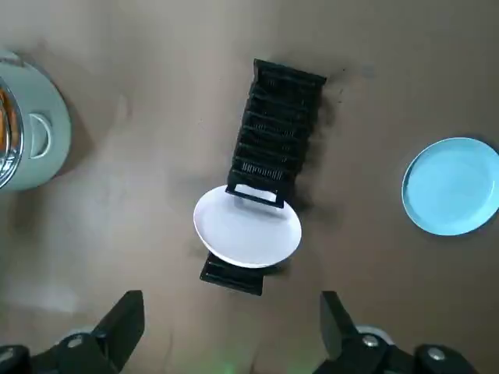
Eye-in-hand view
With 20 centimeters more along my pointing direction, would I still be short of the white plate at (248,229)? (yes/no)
Yes
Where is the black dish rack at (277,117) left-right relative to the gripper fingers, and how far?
Right by 5.4 centimeters
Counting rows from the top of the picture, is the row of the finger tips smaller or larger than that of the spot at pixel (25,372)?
Smaller
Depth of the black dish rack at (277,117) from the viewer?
Approximately 52.9 centimeters
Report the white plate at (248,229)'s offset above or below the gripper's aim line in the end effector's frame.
Down by 6.1 centimeters
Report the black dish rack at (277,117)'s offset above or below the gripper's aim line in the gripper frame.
Up by 13.5 centimeters
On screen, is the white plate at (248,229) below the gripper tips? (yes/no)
No
